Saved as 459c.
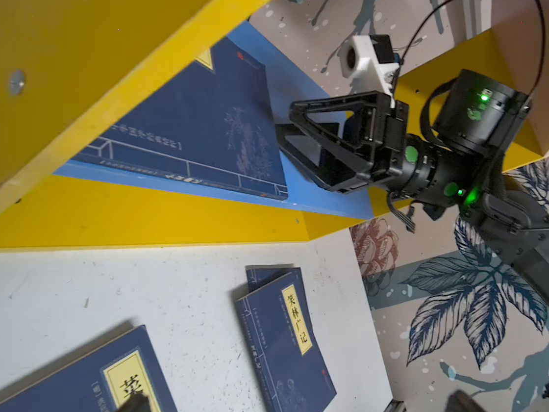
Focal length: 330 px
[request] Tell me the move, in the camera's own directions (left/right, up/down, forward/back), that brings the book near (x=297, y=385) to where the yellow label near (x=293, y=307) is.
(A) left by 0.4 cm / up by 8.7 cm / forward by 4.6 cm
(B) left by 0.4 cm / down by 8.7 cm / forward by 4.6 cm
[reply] (A) left by 0.4 cm / up by 8.7 cm / forward by 4.6 cm
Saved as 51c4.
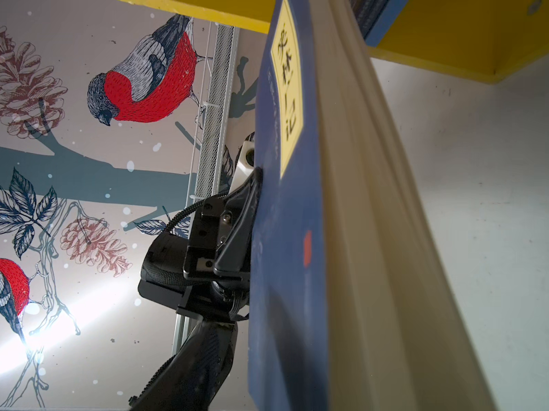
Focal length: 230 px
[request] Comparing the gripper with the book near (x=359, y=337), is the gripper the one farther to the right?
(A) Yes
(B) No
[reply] (B) No
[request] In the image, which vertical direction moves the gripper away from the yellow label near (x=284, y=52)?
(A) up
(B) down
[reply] (B) down
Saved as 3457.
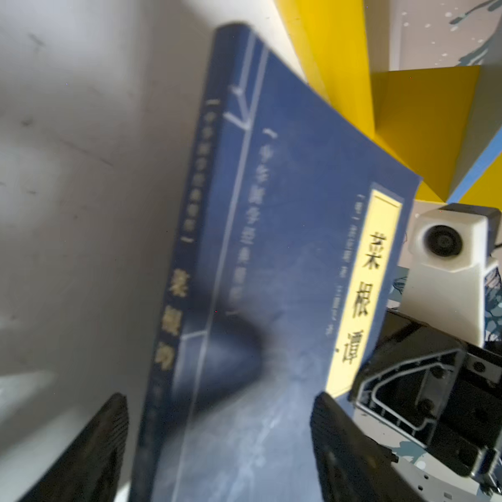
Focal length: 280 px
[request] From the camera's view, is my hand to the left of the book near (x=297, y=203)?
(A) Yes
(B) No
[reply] (A) Yes
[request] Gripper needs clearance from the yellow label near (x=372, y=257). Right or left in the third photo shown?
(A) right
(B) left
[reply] (B) left
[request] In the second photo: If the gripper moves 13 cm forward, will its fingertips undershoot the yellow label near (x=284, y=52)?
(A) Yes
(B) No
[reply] (B) No
